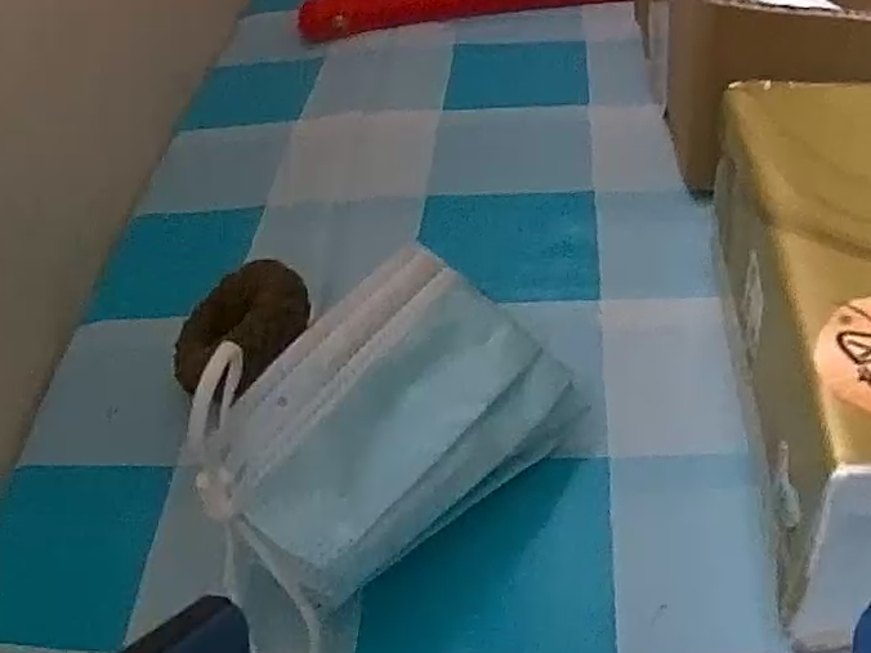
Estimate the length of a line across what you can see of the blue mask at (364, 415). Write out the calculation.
Actual size ~ 7.8 cm
Opposite edges: (227, 538), (491, 303)
Apparent size = sqrt((491 - 227)**2 + (538 - 303)**2) = 353 px
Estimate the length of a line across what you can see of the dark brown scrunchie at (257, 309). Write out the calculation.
Actual size ~ 4.3 cm
Opposite edges: (181, 387), (296, 272)
Apparent size = sqrt((296 - 181)**2 + (387 - 272)**2) = 163 px
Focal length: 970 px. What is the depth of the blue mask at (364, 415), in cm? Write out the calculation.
Depth = focal length * actual size / apparent size = 970 * 7.8 / 353 = 21.4 cm
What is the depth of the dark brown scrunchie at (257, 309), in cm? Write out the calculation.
Depth = focal length * actual size / apparent size = 970 * 4.3 / 163 = 25.6 cm
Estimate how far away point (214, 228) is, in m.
0.309
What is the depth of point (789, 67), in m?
0.264
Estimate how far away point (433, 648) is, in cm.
19.9
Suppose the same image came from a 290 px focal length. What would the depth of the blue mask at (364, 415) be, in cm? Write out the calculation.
Depth = focal length * actual size / apparent size = 290 * 7.8 / 353 = 6.4 cm
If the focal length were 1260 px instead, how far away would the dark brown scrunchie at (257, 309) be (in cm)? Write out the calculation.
Depth = focal length * actual size / apparent size = 1260 * 4.3 / 163 = 33.2 cm
